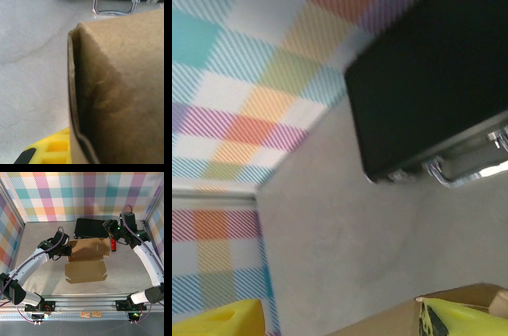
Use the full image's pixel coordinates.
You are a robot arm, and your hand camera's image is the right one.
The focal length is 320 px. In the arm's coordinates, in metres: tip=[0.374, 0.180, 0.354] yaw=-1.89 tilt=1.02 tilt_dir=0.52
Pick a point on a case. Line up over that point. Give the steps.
Case: at (461, 73)
Where the gripper would land: (494, 284)
Error right in the picture ≈ -0.097 m
Error up in the picture ≈ 0.209 m
Picture right, in the arm's axes = (cos(yaw), sin(yaw)) = (cos(-1.89), sin(-1.89)) = (-0.314, -0.949)
Picture up, in the arm's axes = (-sin(yaw), cos(yaw)) = (0.949, -0.314)
Move = error right × picture right + error up × picture up = -0.097 × (-0.314, -0.949) + 0.209 × (0.949, -0.314) = (0.229, 0.026) m
Target = tip + move = (0.374, 0.180) + (0.229, 0.026) = (0.603, 0.206) m
Length of the move = √(0.229² + 0.026²) = 0.230 m
Lined up already (within 0.02 m)? 0.230 ≥ 0.02, so no
